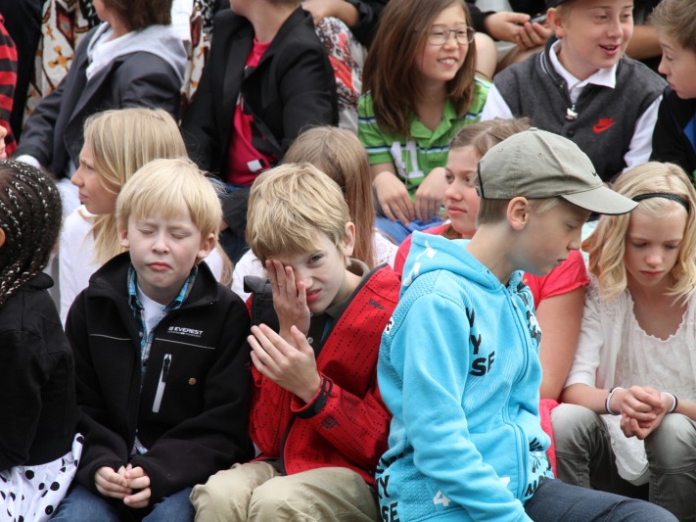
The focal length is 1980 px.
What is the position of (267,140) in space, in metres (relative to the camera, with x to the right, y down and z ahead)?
(-0.35, -0.52, 8.55)

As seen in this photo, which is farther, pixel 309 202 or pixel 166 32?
pixel 166 32

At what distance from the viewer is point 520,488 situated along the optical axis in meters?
5.02

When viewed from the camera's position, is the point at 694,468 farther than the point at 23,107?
No

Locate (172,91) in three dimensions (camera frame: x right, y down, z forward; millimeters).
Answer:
(-777, -751, 8788)

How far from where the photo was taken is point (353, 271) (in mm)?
6180

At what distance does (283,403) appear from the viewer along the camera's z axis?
5738 mm

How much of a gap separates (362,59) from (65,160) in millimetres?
1670

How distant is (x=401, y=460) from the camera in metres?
5.11

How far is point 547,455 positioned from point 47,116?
4.49 meters

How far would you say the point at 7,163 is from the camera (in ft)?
19.0

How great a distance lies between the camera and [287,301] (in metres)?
5.56

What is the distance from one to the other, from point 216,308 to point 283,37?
2775 mm

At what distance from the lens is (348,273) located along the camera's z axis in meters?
5.93

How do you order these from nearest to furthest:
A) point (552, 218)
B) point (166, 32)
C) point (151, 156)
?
1. point (552, 218)
2. point (151, 156)
3. point (166, 32)

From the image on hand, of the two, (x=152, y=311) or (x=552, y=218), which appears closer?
(x=552, y=218)

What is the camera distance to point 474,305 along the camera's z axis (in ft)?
16.2

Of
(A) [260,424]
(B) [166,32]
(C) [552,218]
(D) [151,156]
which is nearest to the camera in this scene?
(C) [552,218]

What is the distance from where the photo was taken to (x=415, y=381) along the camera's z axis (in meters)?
4.77

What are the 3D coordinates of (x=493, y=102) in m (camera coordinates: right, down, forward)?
(0.62, -0.68, 8.46)

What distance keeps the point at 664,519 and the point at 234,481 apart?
1.27 meters

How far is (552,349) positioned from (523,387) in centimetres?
131

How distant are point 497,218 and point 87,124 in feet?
9.12
